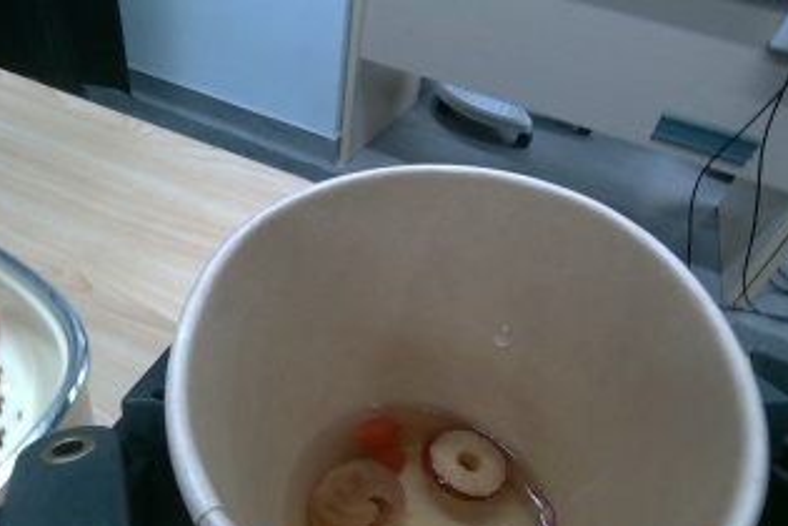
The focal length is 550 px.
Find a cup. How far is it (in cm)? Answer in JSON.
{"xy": [479, 289], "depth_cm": 11.6}
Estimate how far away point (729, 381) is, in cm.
7.1
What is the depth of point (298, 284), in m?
0.096
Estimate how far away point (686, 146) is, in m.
1.250
